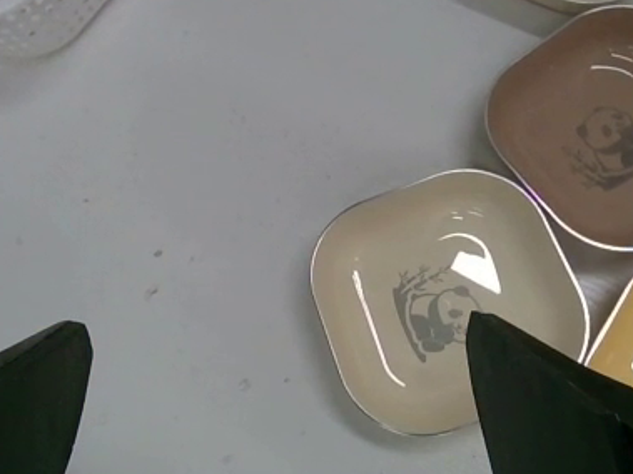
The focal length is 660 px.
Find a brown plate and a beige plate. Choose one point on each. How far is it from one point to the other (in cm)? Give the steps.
Brown plate: at (622, 121), depth ≈ 42.4 cm
Beige plate: at (451, 246), depth ≈ 41.9 cm
Offset across the image ≈ 13.8 cm
Depth offset = 42.4 − 41.9 = 0.5 cm
Total distance = √(offset across the image² + depth offset²) = √(13.8² + 0.5²) = 13.8 cm
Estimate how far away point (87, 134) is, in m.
0.482
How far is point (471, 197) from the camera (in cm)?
42.2
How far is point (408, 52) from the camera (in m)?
0.462
